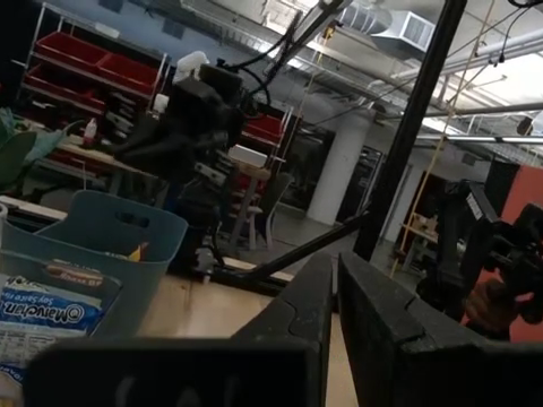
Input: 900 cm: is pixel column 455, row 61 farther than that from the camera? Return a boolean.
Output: False
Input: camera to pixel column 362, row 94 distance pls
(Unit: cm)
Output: About 481.5 cm.
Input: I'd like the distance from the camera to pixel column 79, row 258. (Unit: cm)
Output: About 40.3 cm from the camera.
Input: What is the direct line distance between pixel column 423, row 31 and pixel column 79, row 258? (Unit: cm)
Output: 356.4 cm
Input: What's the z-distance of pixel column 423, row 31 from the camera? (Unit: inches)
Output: It's about 124.8 in away.
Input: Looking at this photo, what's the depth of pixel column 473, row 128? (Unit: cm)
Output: Close to 452.1 cm.
